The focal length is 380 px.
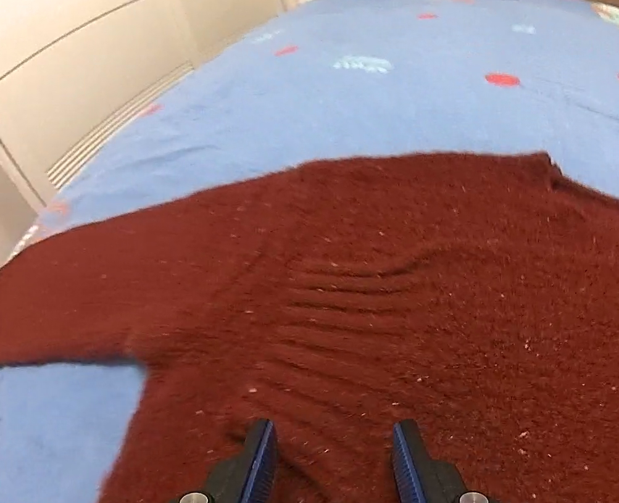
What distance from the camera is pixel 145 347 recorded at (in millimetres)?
186

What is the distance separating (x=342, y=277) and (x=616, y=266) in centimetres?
14.5

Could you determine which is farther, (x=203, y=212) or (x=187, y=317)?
(x=203, y=212)

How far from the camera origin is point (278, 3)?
1.44 metres

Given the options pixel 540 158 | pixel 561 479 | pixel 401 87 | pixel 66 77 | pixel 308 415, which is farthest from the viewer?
pixel 66 77

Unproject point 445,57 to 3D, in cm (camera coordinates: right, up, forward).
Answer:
(17.0, 26.7, 43.8)

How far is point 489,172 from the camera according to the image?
215mm

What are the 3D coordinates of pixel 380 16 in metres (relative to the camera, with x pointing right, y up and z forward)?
(0.137, 0.516, 0.700)

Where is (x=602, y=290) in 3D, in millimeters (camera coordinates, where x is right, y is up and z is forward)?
(140, -11, 144)

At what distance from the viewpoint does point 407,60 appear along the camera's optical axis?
442 millimetres

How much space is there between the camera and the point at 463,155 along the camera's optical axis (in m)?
0.23

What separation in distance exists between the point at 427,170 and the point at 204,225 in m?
0.15

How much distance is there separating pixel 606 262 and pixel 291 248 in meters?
0.17

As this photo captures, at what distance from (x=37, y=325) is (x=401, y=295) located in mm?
281

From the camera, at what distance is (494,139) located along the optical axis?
0.884ft

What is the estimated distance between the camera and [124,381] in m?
0.20

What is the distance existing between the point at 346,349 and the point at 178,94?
59.0cm

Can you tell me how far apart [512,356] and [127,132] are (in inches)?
23.48

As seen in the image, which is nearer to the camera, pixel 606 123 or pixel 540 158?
pixel 540 158

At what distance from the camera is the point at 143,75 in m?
0.99

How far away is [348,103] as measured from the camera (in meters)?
0.37

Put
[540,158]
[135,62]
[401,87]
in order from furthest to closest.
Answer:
[135,62] → [401,87] → [540,158]

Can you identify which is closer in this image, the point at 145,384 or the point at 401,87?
the point at 145,384
